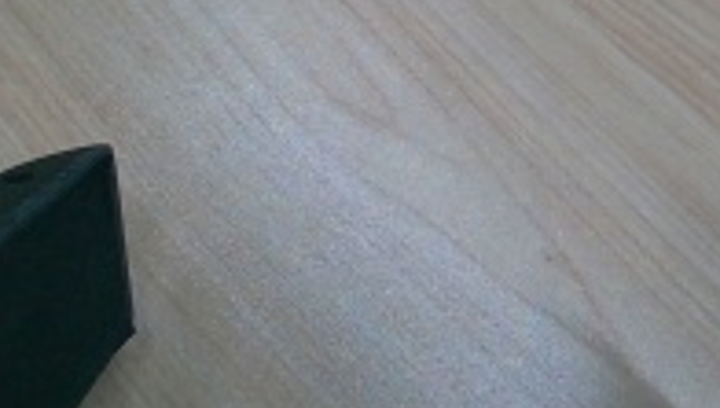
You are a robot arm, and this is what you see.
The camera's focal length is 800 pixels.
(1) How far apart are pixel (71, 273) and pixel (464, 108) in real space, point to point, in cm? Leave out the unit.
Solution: 7.3
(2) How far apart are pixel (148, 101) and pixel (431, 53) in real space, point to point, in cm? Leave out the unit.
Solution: 4.6
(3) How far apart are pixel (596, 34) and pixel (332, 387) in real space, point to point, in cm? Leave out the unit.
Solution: 8.2
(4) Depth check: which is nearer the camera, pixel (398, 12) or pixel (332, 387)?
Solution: pixel (332, 387)
